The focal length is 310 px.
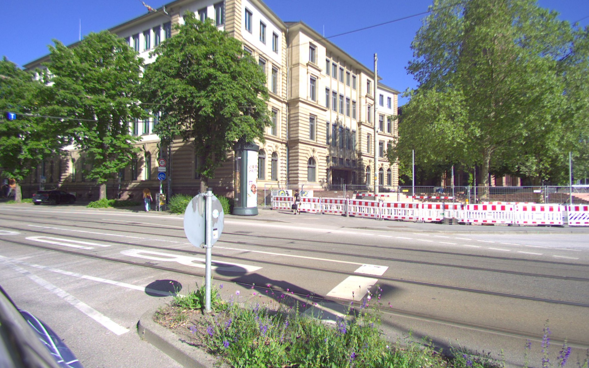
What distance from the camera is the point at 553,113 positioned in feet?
79.9

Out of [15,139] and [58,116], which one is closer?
[58,116]

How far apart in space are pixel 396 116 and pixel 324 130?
933 cm

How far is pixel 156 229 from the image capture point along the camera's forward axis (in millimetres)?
12224

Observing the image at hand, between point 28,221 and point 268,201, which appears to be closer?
point 28,221

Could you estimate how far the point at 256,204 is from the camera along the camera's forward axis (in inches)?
766

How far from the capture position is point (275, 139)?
3220 centimetres

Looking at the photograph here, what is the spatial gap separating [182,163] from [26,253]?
22533mm

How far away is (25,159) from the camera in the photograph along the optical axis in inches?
1332

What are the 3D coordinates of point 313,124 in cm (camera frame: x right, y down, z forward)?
(277, -683, 3639)

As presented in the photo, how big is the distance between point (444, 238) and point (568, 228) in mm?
8116

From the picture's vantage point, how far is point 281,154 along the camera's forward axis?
111 ft

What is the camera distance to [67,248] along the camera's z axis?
7893mm

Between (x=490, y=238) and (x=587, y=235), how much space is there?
4.92 metres

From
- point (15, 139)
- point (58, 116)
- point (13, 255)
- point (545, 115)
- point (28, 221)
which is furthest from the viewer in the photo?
point (15, 139)

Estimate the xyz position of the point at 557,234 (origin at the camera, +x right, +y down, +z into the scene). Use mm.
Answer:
(10526, 1978, 12051)

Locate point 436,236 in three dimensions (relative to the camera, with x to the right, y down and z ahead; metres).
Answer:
(5.24, 1.86, 10.92)

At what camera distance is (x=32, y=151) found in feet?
116

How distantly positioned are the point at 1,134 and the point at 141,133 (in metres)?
14.2

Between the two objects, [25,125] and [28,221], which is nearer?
[28,221]

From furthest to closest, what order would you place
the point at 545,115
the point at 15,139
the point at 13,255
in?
the point at 15,139, the point at 545,115, the point at 13,255

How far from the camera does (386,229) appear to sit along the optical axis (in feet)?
41.6

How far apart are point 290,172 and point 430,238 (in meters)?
24.3
